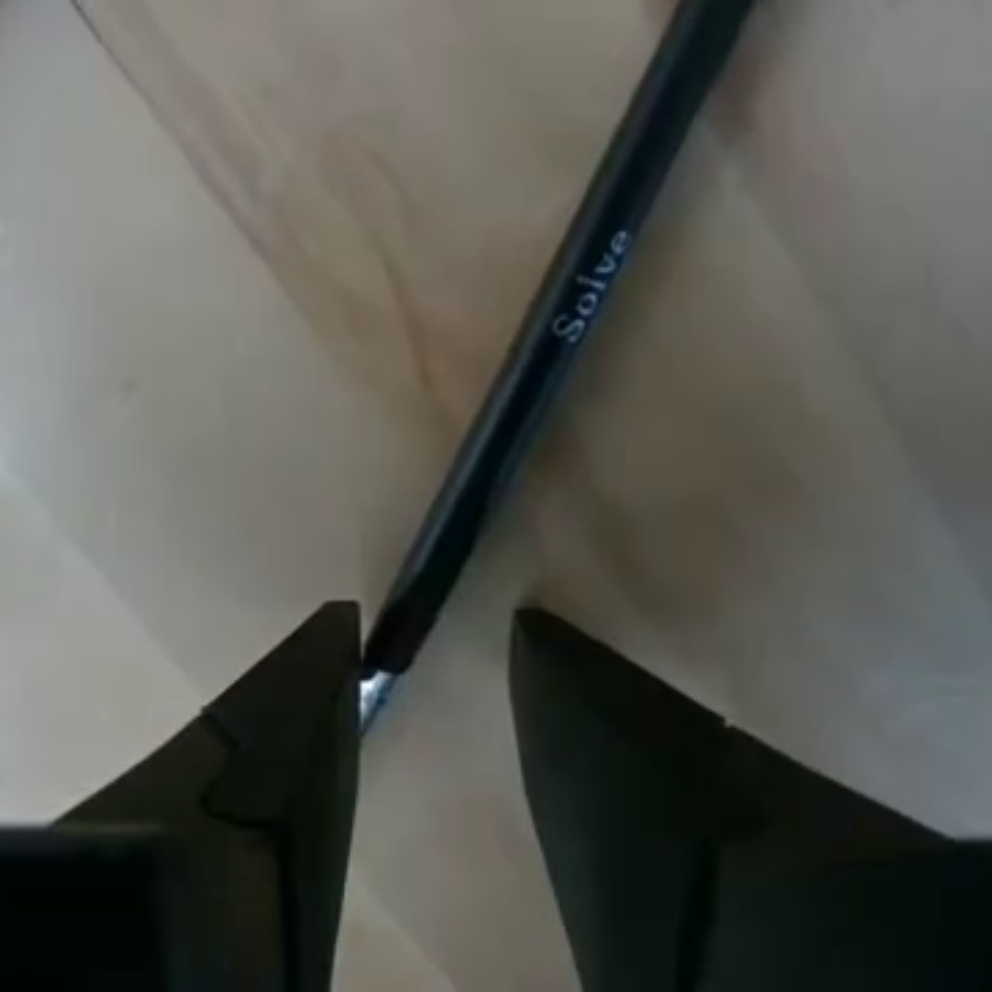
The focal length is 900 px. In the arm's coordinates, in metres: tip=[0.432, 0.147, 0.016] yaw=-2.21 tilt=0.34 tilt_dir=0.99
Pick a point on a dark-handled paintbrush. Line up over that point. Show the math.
Dark-handled paintbrush: at (546, 359)
Spot straight below the gripper: (456, 654)
Gap right in the picture ≈ 0.009 m
Gap up in the picture ≈ 0.038 m
Picture right, in the arm's axes = (cos(yaw), sin(yaw)) = (cos(-2.21), sin(-2.21)) = (-0.597, -0.803)
Picture up, in the arm's axes = (-sin(yaw), cos(yaw)) = (0.803, -0.597)
Move = gap right × picture right + gap up × picture up = 0.009 × (-0.597, -0.803) + 0.038 × (0.803, -0.597) = (0.025, -0.030) m
Target = tip + move = (0.432, 0.147) + (0.025, -0.030) = (0.457, 0.117) m
Length of the move = √(0.025² + (-0.030)²) = 0.039 m
Lined up to begin with (within 0.02 m)? 0.039 ≥ 0.02, so no
